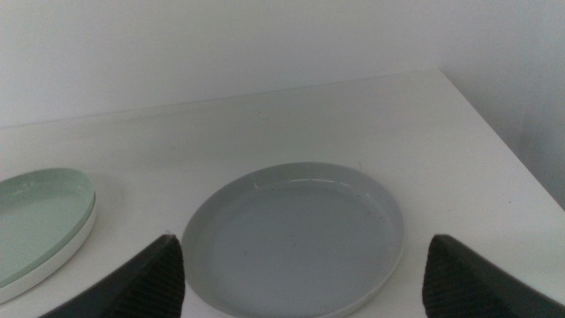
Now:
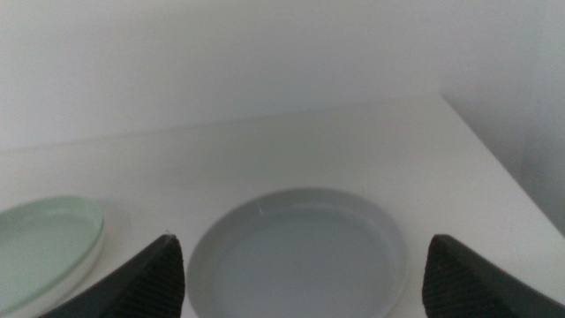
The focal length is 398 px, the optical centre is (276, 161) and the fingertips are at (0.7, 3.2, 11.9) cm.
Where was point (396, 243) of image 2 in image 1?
[394, 216]
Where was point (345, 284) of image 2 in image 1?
[341, 258]
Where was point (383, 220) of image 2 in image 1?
[381, 193]
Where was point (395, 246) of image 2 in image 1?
[393, 220]
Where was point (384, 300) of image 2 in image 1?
[380, 272]
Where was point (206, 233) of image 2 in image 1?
[200, 208]
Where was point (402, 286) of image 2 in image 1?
[398, 259]
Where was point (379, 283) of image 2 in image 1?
[375, 257]
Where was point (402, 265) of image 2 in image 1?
[398, 238]
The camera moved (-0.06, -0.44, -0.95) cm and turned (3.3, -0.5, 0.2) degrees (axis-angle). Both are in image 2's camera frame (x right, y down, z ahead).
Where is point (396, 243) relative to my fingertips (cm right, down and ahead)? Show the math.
Same point in image 1: (394, 216)
Lens distortion: small
With the camera's turn undone = (394, 216) rotated by (-3.3, 0.5, -0.2) degrees = (399, 239)
Disparity in y = 239 − 243 = -4 px, too small to triangulate
Depth ≈ 33.7 cm
Right of the camera = (x − centre x) × depth ÷ focal length = (396 − 276) × 33.7 ÷ 398 = 10.2 cm
Down from the camera = (y − centre y) × depth ÷ focal length = (243 − 161) × 33.7 ÷ 398 = 6.9 cm
From the fingertips = (right, down, depth) − fingertips = (10.2, 6.9, 33.7) − (0.7, 3.2, 11.9) = (9.5, 3.7, 21.8) cm
Between the fingers? no
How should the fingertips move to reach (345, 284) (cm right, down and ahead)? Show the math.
Same point in image 1: (341, 258)
Lens distortion: small
With the camera's turn undone = (341, 258) rotated by (-3.3, 0.5, -0.2) degrees = (346, 283)
Disparity in x = 346 − 345 = 1 px, too small to triangulate
Depth ≈ 31.7 cm
Right of the camera = (x − centre x) × depth ÷ focal length = (345 − 276) × 31.7 ÷ 398 = 5.5 cm
Down from the camera = (y − centre y) × depth ÷ focal length = (284 − 161) × 31.7 ÷ 398 = 9.8 cm
From the fingertips = (right, down, depth) − fingertips = (5.5, 9.8, 31.7) − (0.7, 3.2, 11.9) = (4.8, 6.6, 19.8) cm
Between the fingers? no
